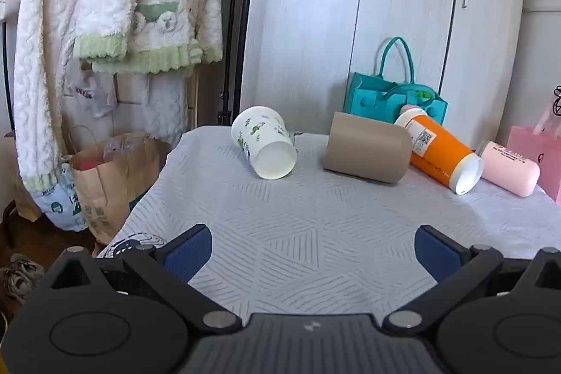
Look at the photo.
1. Would you mind estimating how wide the white paper cup at [260, 132] is in cm? No need to be exact.
roughly 6 cm
2. From this photo, how wide is the brown cup at [370, 149] in cm? No need to be exact.
roughly 7 cm
3. How long would a straight line from the teal bag at [373, 97] to the brown cup at [370, 149] be in cm? No need to be exact.
roughly 50 cm
